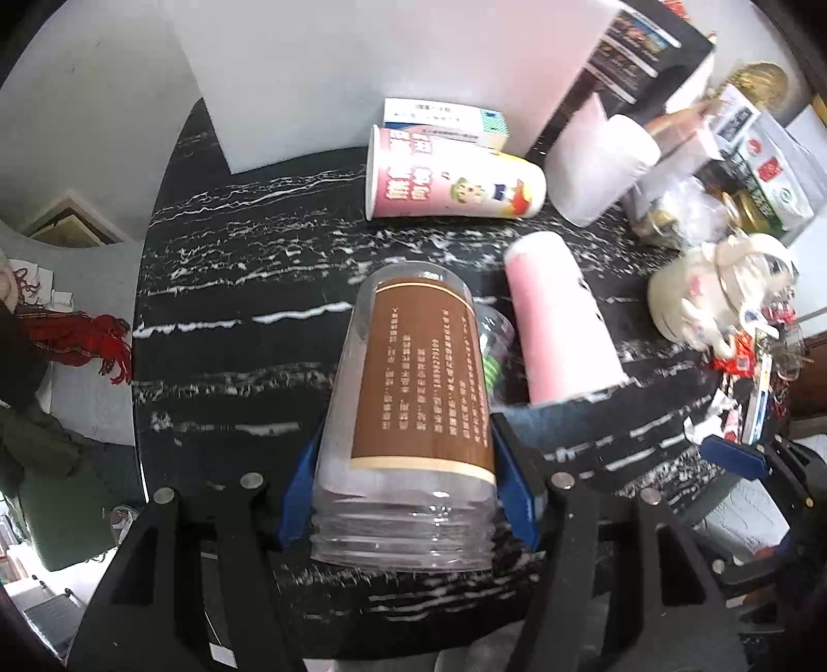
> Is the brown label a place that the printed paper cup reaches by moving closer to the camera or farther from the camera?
closer
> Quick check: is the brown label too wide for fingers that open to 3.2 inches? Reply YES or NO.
NO
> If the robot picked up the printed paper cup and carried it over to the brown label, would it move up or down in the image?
down
